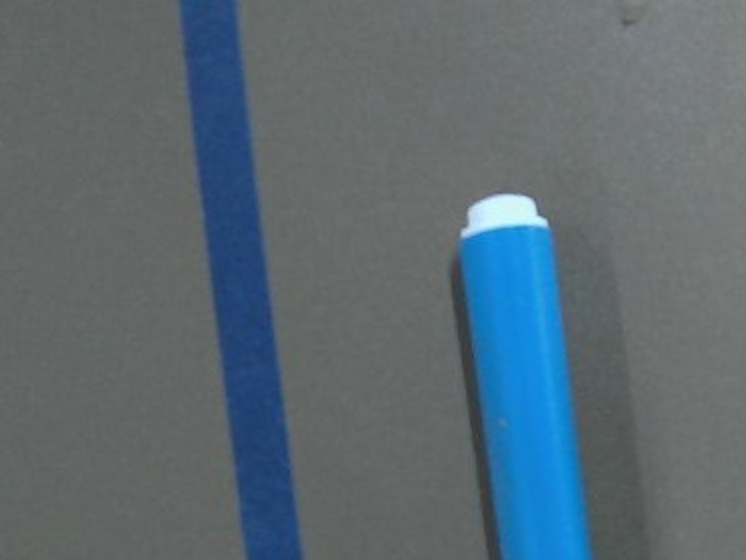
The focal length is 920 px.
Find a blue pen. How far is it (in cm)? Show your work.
Location: (509, 257)
Endpoints: (502, 556), (588, 545)
Span in pixels = √((588 − 502)² + (556 − 545)²) = 87 px
Physical span ≈ 1.4 cm
Depth = focal length × physical span / span in pixels = 920 × 1.4 / 87 = 14.8 cm
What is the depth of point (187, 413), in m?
0.16
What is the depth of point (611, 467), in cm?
16.5
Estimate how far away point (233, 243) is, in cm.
16.3
